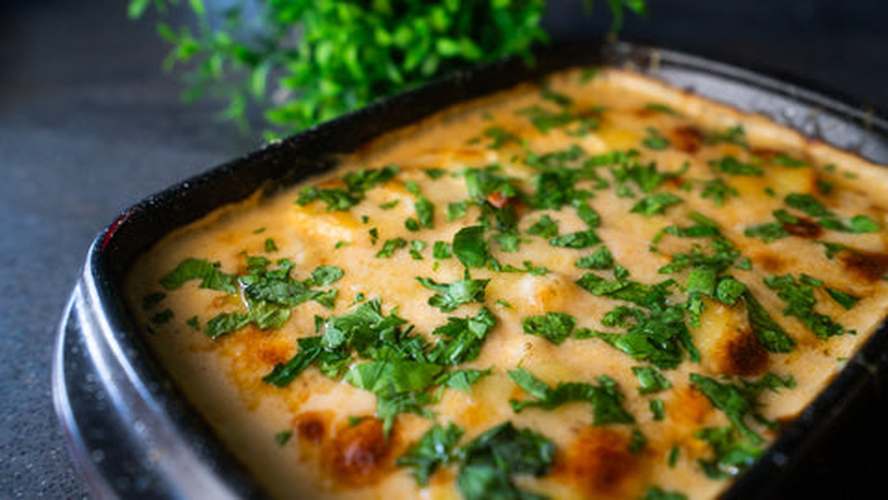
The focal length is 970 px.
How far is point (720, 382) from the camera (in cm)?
24.4
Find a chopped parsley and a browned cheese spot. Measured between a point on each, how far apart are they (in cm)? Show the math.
Chopped parsley: pixel (574, 393), depth ≈ 23.4 cm
Browned cheese spot: pixel (359, 452), depth ≈ 22.2 cm
Offset across the image ≈ 5.2 cm
Depth offset = 23.4 − 22.2 = 1.2 cm
Total distance = √(offset across the image² + depth offset²) = √(5.2² + 1.2²) = 5.3 cm
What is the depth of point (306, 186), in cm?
30.7
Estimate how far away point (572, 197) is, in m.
0.311
